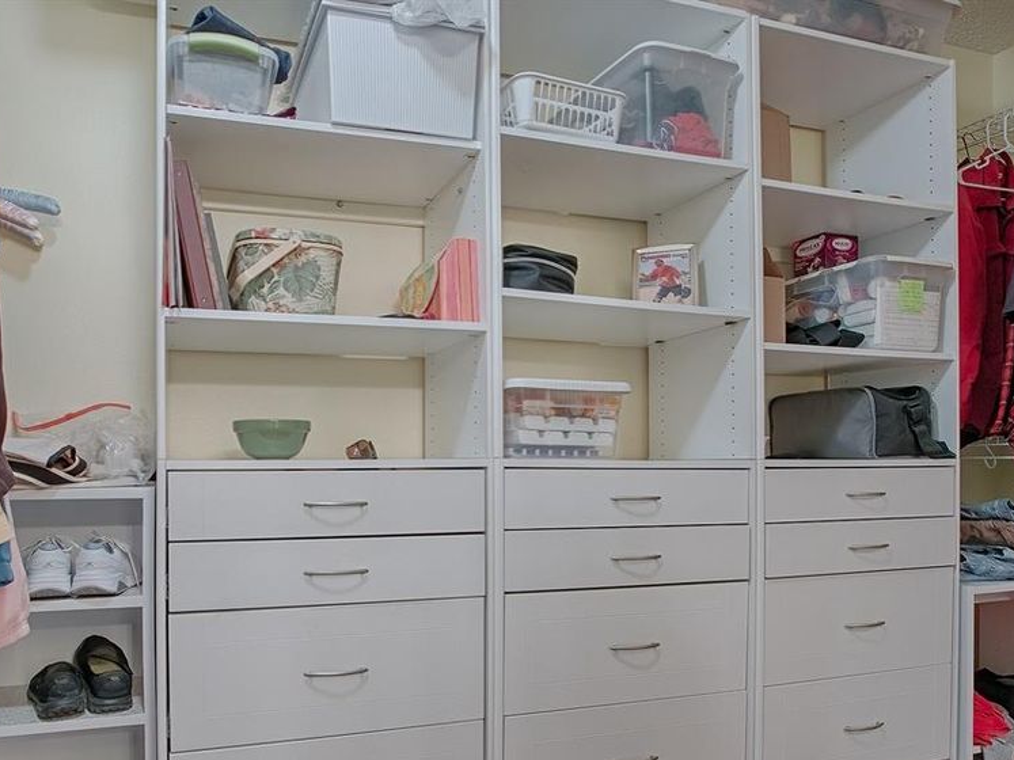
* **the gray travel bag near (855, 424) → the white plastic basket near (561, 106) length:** 3 ft
